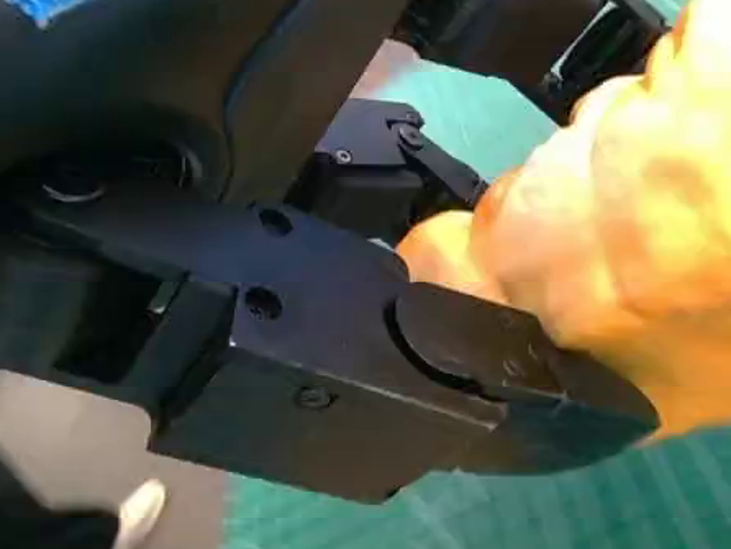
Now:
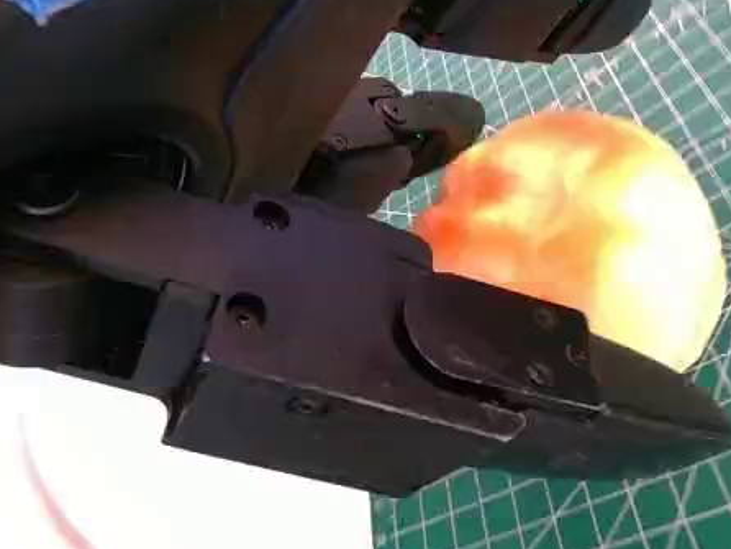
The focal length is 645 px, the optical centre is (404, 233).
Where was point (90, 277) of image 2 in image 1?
on the gripper
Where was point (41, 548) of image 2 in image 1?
out of view
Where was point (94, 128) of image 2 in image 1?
on the gripper
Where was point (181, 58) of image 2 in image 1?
on the gripper
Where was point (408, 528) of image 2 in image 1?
out of view
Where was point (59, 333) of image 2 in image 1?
on the gripper
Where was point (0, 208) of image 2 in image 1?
on the gripper
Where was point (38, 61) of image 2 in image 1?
on the gripper
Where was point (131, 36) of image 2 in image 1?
on the gripper
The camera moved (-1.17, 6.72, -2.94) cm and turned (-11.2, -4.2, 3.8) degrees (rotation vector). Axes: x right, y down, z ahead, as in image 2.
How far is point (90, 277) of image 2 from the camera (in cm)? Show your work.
Match in image 1: it moves with the camera, so can't triangulate
Depth by eye ~ 6.1 cm
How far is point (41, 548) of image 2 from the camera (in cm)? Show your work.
Match in image 1: out of view, so can't triangulate
Depth by eye ~ 39.6 cm
